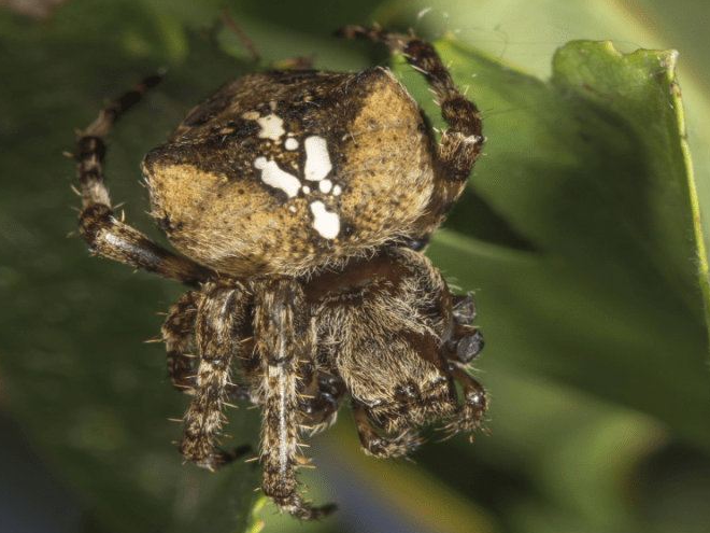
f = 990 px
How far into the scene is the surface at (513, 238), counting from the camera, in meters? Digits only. 0.043
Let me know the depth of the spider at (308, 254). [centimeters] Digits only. 4.2
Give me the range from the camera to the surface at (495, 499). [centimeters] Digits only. 5.6
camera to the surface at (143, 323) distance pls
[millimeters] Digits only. 52
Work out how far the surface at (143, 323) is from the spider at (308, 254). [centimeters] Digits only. 1.4
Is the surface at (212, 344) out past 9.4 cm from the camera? no
